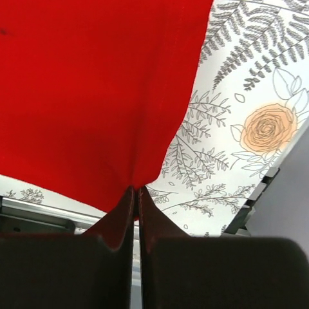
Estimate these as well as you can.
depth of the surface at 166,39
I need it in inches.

The camera is separated from the surface at 166,39 by 5.6 inches.

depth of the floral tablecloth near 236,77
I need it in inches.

The camera is separated from the floral tablecloth near 236,77 by 6.7 inches.

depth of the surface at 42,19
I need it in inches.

The camera is separated from the surface at 42,19 by 5.3 inches.

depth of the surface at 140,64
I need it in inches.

The camera is separated from the surface at 140,64 by 5.9 inches.

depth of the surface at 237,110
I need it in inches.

The camera is separated from the surface at 237,110 by 7.1 inches.

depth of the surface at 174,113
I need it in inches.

The camera is separated from the surface at 174,113 by 6.7 inches.

